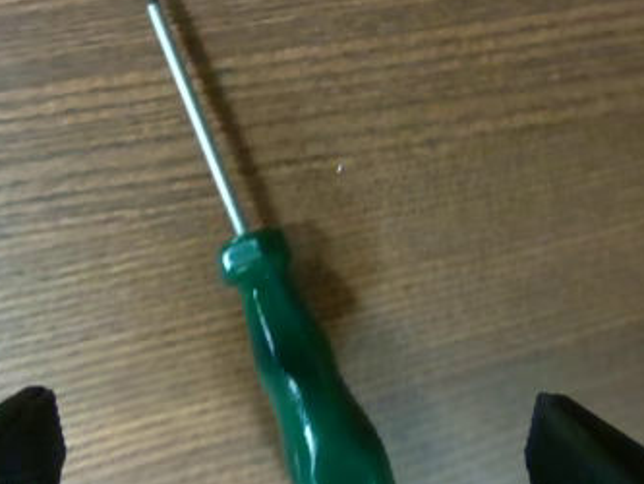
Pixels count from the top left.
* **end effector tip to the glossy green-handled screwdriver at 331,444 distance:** 3.2 cm.
